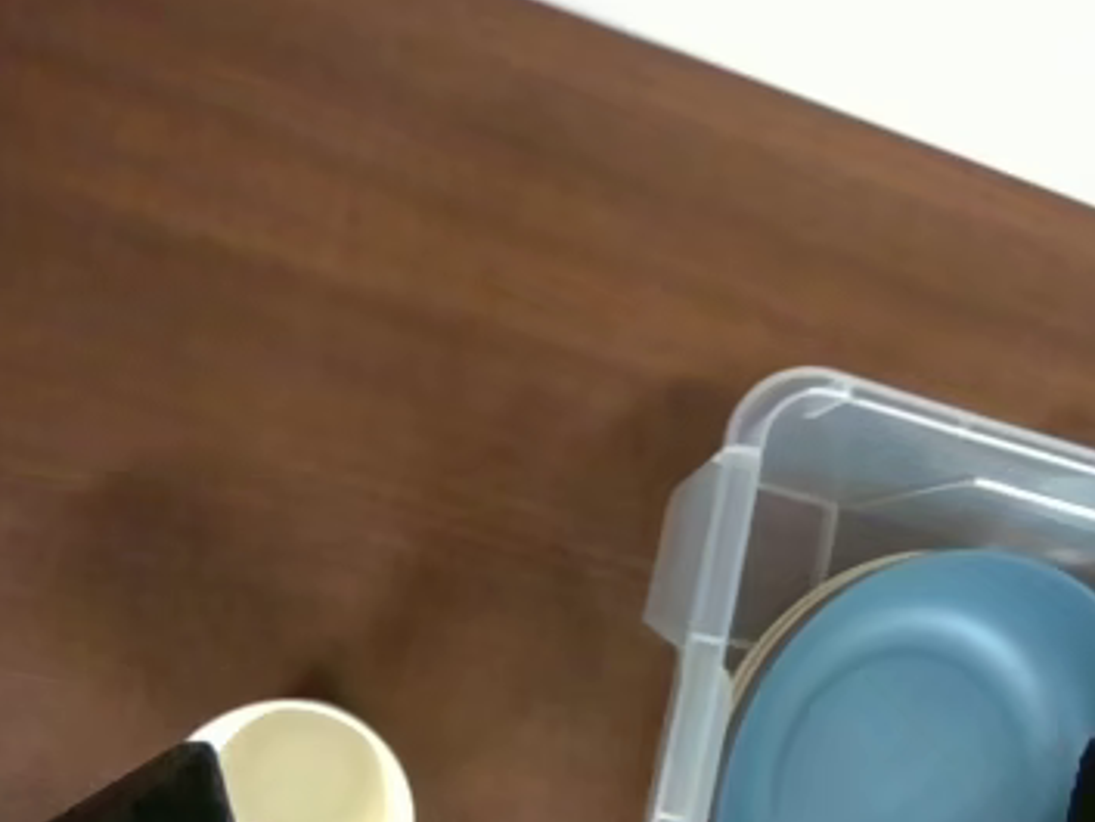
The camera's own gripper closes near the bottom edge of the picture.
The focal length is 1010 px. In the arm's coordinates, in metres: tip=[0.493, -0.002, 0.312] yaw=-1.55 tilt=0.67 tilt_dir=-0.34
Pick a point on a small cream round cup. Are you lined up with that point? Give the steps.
Small cream round cup: at (321, 792)
Where the gripper would land if lowered straight down: (443, 646)
Gap right in the image ≈ -0.043 m
Gap up in the image ≈ -0.053 m
Image right, in the arm's axes = (cos(yaw), sin(yaw)) = (cos(-1.55), sin(-1.55)) = (0.021, -1.000)
Image up, in the arm's axes = (-sin(yaw), cos(yaw)) = (1.000, 0.021)
Move = gap right × image right + gap up × image up = -0.043 × (0.021, -1.000) + (-0.053) × (1.000, 0.021) = (-0.054, 0.042) m
Target = tip + move = (0.493, -0.002) + (-0.054, 0.042) = (0.439, 0.040) m
Distance to move = √((-0.054)² + 0.042²) = 0.068 m
Lined up (within 0.02 m)? 0.068 ≥ 0.02, so no
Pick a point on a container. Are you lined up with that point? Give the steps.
Container: at (857, 476)
Where the gripper would land if lowered straight down: (443, 646)
Gap right in the image ≈ 0.150 m
Gap up in the image ≈ 0.067 m
Image right, in the arm's axes = (cos(yaw), sin(yaw)) = (cos(-1.55), sin(-1.55)) = (0.021, -1.000)
Image up, in the arm's axes = (-sin(yaw), cos(yaw)) = (1.000, 0.021)
Move = gap right × image right + gap up × image up = 0.150 × (0.021, -1.000) + 0.067 × (1.000, 0.021) = (0.070, -0.149) m
Target = tip + move = (0.493, -0.002) + (0.070, -0.149) = (0.563, -0.151) m
Distance to move = √(0.070² + (-0.149)²) = 0.165 m
Lined up (within 0.02 m)? 0.165 ≥ 0.02, so no
